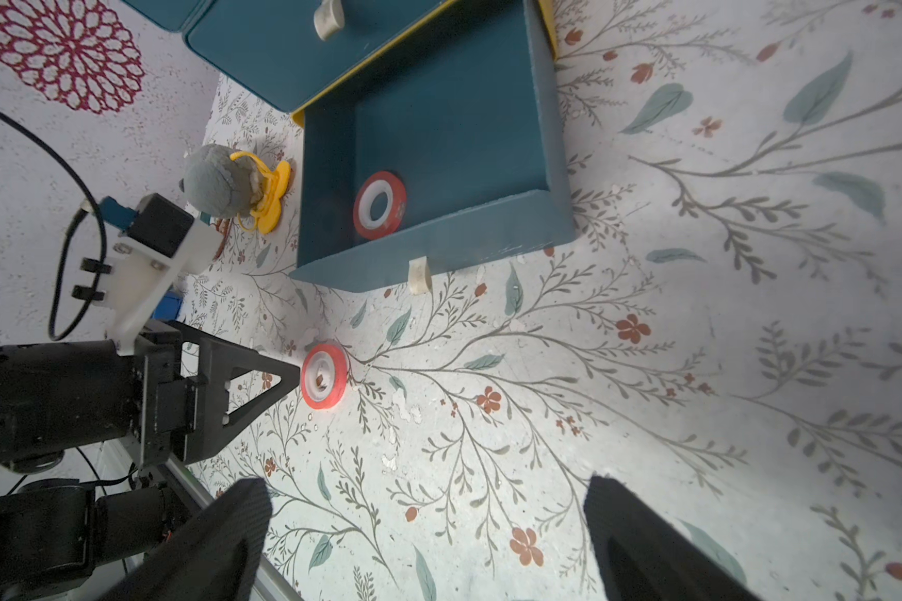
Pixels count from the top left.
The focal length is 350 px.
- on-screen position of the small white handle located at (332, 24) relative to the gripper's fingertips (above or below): Above
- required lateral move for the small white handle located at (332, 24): Left
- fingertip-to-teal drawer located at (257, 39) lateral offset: 0.104 metres left
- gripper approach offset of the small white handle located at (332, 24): 0.156 metres
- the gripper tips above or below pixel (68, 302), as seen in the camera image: Below
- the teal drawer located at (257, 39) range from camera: 0.207 metres
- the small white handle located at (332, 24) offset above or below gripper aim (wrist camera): 0.128 metres up
